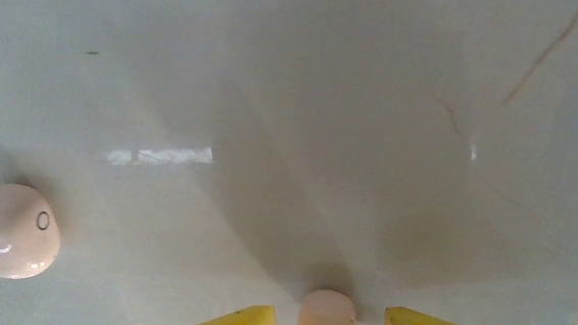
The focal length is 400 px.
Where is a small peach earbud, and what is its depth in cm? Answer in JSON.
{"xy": [31, 242], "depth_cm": 8.5}
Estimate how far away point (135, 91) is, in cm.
7.4
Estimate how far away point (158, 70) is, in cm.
7.2
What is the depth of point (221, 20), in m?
0.067
